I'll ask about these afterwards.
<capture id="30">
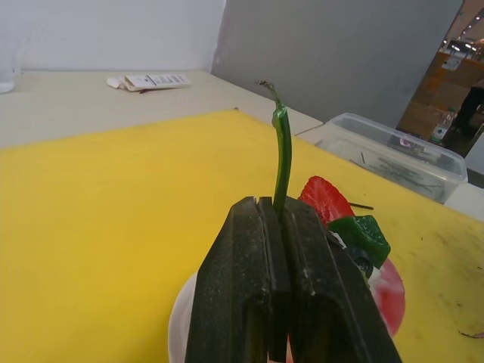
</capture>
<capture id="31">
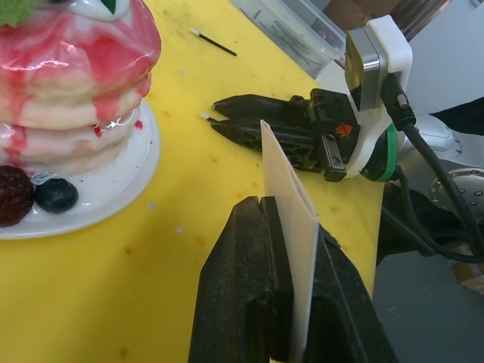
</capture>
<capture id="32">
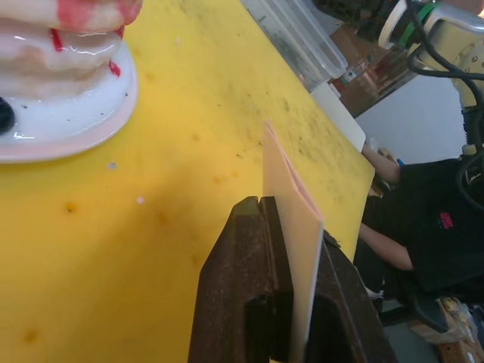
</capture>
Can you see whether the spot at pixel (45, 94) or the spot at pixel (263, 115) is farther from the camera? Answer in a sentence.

Measured from the camera, the farther of the spot at pixel (45, 94) and the spot at pixel (263, 115) is the spot at pixel (263, 115).

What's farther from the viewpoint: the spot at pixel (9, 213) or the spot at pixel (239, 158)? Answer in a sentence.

Comparing the spot at pixel (239, 158) and the spot at pixel (9, 213), the more distant object is the spot at pixel (239, 158).

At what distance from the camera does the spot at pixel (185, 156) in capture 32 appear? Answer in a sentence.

The camera sees the spot at pixel (185, 156) in capture 32 at a depth of 15.5 cm.

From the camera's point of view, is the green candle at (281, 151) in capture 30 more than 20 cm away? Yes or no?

No.

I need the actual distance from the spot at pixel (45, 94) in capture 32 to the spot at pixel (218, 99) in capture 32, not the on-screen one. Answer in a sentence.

The distance separating the spot at pixel (45, 94) in capture 32 and the spot at pixel (218, 99) in capture 32 is roughly 12.7 cm.

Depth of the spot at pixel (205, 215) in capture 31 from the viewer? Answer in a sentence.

The spot at pixel (205, 215) in capture 31 has a depth from the camera of 16.1 cm.

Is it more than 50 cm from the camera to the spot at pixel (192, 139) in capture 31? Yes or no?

No.

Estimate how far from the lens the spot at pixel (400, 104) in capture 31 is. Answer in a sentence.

Measured from the camera, the spot at pixel (400, 104) in capture 31 is 16.1 cm away.

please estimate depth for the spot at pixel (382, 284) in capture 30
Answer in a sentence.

The spot at pixel (382, 284) in capture 30 lies at roughly 11.9 cm from the camera.

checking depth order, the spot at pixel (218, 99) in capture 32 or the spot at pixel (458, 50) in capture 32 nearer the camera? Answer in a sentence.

Of the two, the spot at pixel (218, 99) in capture 32 and the spot at pixel (458, 50) in capture 32, the one nearest the camera is the spot at pixel (218, 99) in capture 32.

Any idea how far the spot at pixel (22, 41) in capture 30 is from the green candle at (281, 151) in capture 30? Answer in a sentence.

The vector from the spot at pixel (22, 41) in capture 30 to the green candle at (281, 151) in capture 30 has a length of 59.9 cm.

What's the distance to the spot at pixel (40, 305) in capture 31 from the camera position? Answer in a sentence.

The spot at pixel (40, 305) in capture 31 sits 9.9 cm from the camera.

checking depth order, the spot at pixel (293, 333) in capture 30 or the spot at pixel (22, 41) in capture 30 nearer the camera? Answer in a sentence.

Comparing the spot at pixel (293, 333) in capture 30 with the spot at pixel (22, 41) in capture 30, the nearer to the camera is the spot at pixel (293, 333) in capture 30.

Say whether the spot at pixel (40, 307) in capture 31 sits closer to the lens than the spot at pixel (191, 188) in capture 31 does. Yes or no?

Yes.

